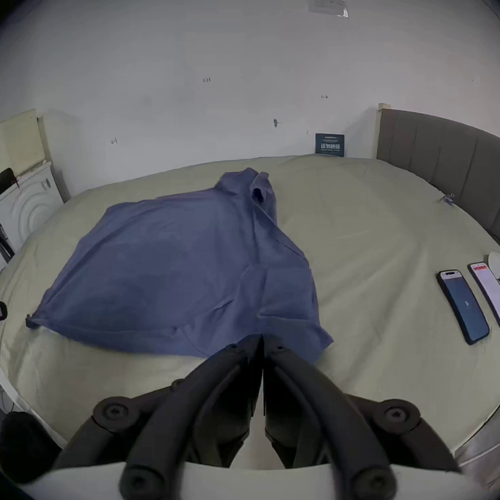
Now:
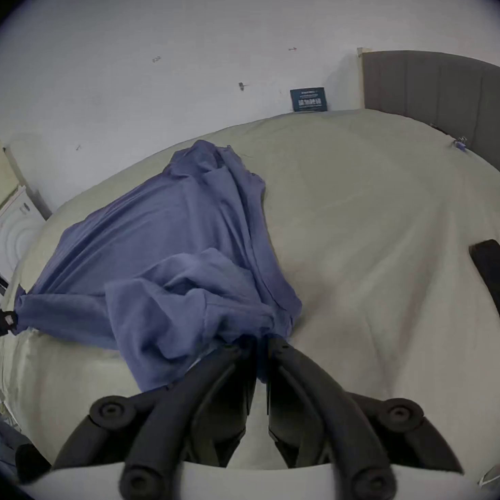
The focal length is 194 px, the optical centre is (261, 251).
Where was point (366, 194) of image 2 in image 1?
[368, 232]
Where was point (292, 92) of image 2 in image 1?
[317, 135]
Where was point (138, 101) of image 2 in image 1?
[181, 114]
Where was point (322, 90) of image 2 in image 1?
[342, 137]
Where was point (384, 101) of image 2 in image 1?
[393, 154]
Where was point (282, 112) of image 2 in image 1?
[306, 153]
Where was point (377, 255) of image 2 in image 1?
[372, 269]
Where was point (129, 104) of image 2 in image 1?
[172, 115]
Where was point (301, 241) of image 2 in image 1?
[327, 256]
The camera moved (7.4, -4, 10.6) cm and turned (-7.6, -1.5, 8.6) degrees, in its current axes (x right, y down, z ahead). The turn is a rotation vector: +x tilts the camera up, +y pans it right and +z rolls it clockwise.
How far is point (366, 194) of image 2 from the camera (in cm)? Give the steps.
Same point in image 1: (368, 232)
Lens distortion: too large to triangulate
Depth by eye ≈ 23.3 cm
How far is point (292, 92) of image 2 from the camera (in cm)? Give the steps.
Same point in image 1: (317, 135)
Lens distortion: too large to triangulate
Depth by eye ≈ 71.7 cm
